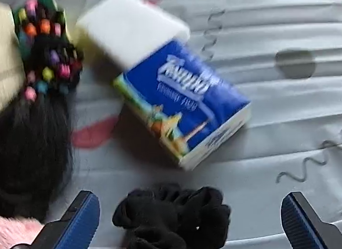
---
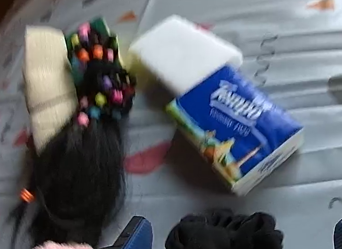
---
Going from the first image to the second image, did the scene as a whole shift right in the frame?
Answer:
yes
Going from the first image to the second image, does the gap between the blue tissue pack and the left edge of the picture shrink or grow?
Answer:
grow
